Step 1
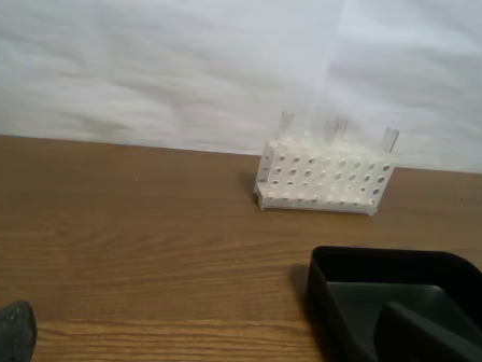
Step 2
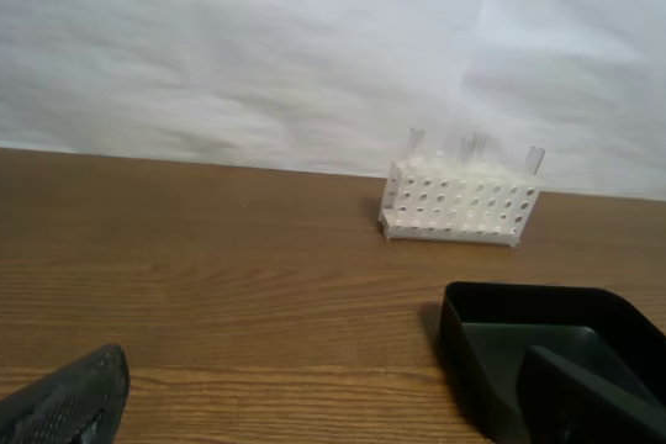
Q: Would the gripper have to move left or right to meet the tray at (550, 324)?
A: right
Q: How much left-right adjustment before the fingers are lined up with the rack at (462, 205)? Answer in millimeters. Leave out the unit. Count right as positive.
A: +163
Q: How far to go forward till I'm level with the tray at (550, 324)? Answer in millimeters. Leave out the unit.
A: 237
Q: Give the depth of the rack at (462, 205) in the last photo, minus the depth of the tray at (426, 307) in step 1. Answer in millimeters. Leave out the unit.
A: 127
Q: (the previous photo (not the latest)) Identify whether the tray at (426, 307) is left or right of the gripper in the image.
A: right
